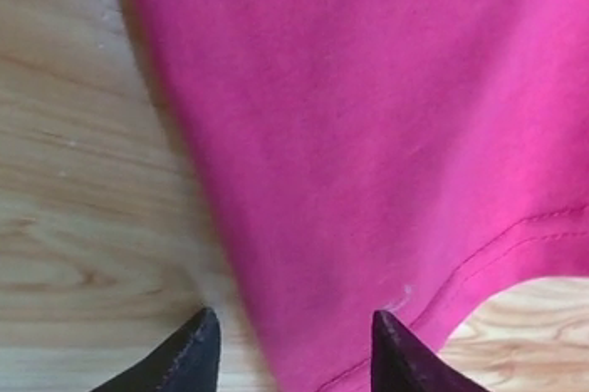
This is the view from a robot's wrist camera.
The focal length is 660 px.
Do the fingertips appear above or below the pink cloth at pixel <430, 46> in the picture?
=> below
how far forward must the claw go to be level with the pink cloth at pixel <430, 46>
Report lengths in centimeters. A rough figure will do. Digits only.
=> 4
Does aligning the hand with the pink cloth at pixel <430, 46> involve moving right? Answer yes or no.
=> yes
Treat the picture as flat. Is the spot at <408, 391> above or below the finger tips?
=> below
